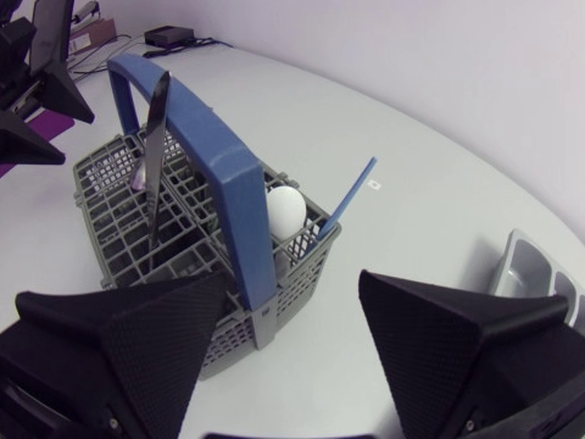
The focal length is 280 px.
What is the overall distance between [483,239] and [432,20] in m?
0.42

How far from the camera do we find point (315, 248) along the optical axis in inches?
6.73

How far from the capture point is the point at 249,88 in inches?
22.50

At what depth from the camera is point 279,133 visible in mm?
457

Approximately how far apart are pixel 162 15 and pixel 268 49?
74.2cm

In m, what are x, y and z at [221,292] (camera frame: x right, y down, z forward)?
(-0.028, 0.029, 0.106)

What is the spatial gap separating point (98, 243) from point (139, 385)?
14.7 cm

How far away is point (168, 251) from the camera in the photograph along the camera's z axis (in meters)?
0.17

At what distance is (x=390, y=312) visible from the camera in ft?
0.27

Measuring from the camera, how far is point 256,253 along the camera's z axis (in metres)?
0.11

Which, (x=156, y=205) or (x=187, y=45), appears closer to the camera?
(x=156, y=205)

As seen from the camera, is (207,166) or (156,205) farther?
(156,205)

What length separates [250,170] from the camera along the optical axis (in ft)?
0.27

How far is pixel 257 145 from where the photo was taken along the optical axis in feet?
1.41

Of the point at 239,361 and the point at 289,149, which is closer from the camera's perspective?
the point at 239,361

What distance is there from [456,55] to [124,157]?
0.57m

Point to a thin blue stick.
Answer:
(351, 194)

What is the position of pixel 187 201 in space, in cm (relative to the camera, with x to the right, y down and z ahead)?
(-7.6, -1.2, 18.9)
